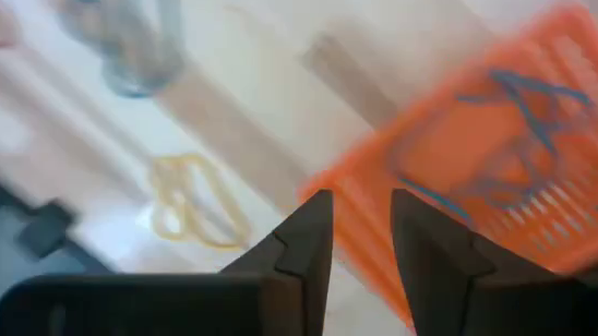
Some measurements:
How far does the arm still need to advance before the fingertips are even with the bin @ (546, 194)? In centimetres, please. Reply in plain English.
It's 10 cm.
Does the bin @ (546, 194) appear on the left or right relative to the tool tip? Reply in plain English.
Going by the photo, right.
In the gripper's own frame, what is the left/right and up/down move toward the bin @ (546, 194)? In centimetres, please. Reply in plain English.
The gripper should go 12 cm right and 5 cm down.
